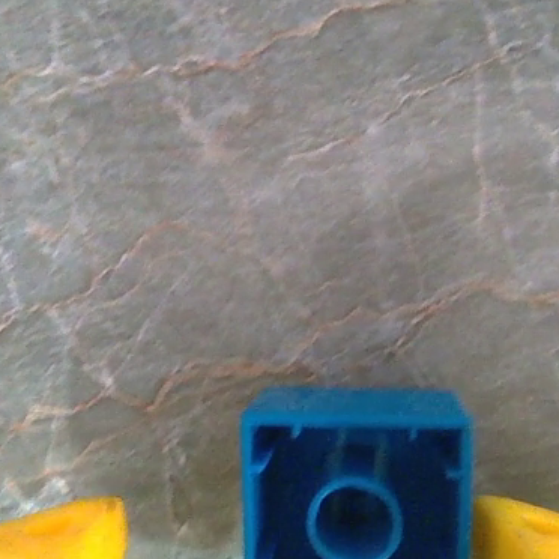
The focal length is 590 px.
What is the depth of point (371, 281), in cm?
10.1
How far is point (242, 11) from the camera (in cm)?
10.1
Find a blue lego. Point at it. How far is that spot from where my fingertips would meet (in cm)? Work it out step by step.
Where the fingertips would meet: at (298, 525), depth: about 9.3 cm
Blue lego: at (358, 475), depth: about 7.9 cm
Ahead = object depth - fingertip depth = 7.9 - 9.3 = -1.4 cm
Right of the fingertips: about 0.8 cm
Down from the fingertips: about -1.2 cm
Distance = sqrt(ahead^2 + right^2 + down^2) = sqrt((-1.4)^2 + 0.8^2 + (-1.2)^2) = 2.0 cm
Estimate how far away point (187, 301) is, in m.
0.106
